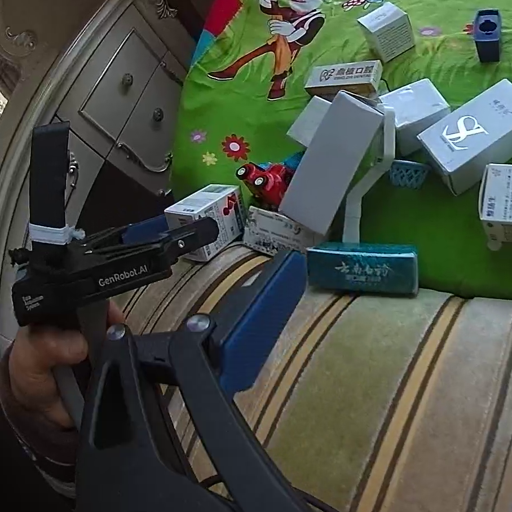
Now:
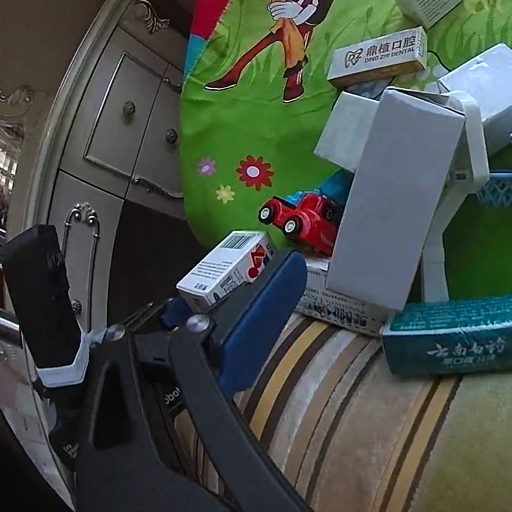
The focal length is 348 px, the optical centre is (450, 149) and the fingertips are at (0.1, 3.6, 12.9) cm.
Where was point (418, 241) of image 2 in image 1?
[341, 185]
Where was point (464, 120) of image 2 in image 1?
[383, 118]
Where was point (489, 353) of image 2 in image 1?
[376, 275]
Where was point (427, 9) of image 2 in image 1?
[386, 48]
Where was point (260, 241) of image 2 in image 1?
[234, 190]
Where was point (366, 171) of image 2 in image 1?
[314, 144]
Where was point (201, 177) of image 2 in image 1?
[191, 143]
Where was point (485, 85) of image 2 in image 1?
[407, 103]
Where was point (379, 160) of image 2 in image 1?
[323, 137]
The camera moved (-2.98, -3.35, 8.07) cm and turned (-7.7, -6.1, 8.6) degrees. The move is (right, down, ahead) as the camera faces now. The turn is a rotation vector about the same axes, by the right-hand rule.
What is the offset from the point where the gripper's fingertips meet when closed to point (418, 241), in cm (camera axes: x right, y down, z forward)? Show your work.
In image 1: (341, 185)
Lens distortion: small
Corrected for the turn = (341, 185) rotated by (7.7, 6.1, -8.6) degrees = (384, 151)
Disparity in y = 151 − 241 = -90 px
Pixels from centre = 151 − 149 = 2 px
Depth = (focal length × move down − pixels from centre × move ahead) ÷ disparity = (348 × (-3.35) − 2 × 8.07) ÷ (-90) = (-1165.8 − 16.14) ÷ (-90) = -1181.94 ÷ (-90) = 13.1 cm
Right of the camera = (x − centre x) × depth ÷ focal length = (418 − 450) × 13.1 ÷ 348 = -1.2 cm
Down from the camera = (y − centre y) × depth ÷ focal length = (241 − 149) × 13.1 ÷ 348 = 3.5 cm
Offset = (right, down, depth) − fingertips = (-1.2, 3.5, 13.1) − (0.1, 3.6, 12.9) = (-1.3, -0.1, 0.2) cm
Between the fingers? yes
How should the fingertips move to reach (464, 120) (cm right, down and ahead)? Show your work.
In image 1: (383, 118)
Lens distortion: small
Corrected for the turn = (383, 118) rotated by (7.7, 6.1, -8.6) degrees = (412, 79)
Disparity in x = 412 − 464 = -52 px
Pixels from centre = 412 − 450 = -38 px
Depth = (focal length × move right − pixels from centre × move ahead) ÷ disparity = (348 × (-2.98) − (-38) × 8.07) ÷ (-52) = (-1037.04 − (-306.66)) ÷ (-52) = -730.38 ÷ (-52) = 14.0 cm
Right of the camera = (x − centre x) × depth ÷ focal length = (464 − 450) × 14.0 ÷ 348 = 0.6 cm
Down from the camera = (y − centre y) × depth ÷ focal length = (120 − 149) × 14.0 ÷ 348 = -1.2 cm
Offset = (right, down, depth) − fingertips = (0.6, -1.2, 14.0) − (0.1, 3.6, 12.9) = (0.5, -4.8, 1.1) cm
Between the fingers? no
